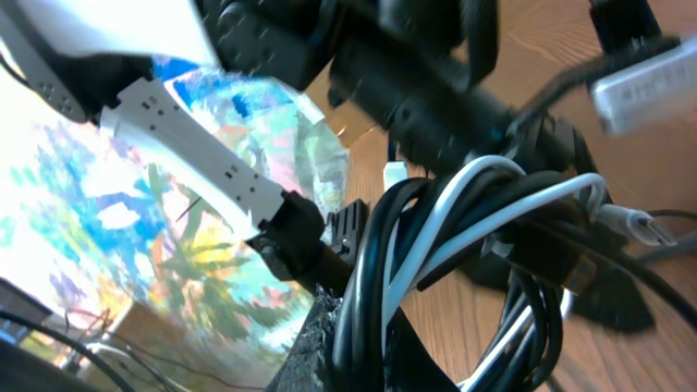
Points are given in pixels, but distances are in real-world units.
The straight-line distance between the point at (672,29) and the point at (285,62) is 20.4 inches.
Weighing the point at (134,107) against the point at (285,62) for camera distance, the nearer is the point at (285,62).
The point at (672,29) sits 17.1 inches from the camera.
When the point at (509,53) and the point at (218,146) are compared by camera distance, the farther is the point at (509,53).
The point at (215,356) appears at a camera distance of 61.3 inches.
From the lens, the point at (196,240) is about 48.4 inches away.
